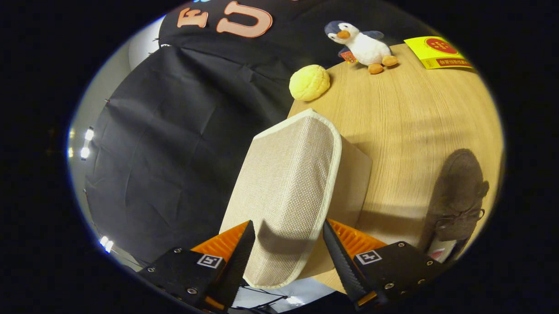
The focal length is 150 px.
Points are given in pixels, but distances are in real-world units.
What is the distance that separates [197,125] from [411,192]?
94.9 cm

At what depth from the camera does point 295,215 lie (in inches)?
4.98

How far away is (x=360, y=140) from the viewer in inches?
11.30

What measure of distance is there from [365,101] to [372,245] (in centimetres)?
36.6

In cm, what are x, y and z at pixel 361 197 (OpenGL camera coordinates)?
(13.0, -7.3, -20.6)

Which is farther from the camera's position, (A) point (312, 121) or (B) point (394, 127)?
(B) point (394, 127)

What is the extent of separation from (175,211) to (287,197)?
87.7 centimetres

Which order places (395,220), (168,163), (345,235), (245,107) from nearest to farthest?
(345,235), (395,220), (168,163), (245,107)

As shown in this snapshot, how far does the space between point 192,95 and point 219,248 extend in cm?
97.2

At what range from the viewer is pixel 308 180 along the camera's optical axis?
13.8 centimetres

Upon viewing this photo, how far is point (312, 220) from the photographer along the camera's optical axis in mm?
130

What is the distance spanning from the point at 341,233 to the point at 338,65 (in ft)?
2.146

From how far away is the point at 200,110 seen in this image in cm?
76.7

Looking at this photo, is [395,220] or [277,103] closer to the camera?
[395,220]

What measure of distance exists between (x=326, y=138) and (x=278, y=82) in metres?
0.920

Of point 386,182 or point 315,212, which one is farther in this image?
point 386,182

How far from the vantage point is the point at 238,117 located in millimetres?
877

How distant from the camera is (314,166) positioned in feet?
0.471

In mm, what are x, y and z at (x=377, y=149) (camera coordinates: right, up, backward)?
(186, 17, -240)

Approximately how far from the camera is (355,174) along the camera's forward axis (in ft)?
0.626

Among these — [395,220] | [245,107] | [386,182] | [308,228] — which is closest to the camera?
[308,228]

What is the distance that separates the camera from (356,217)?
0.667 feet

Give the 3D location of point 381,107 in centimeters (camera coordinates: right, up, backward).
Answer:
(22.4, 12.8, -26.0)
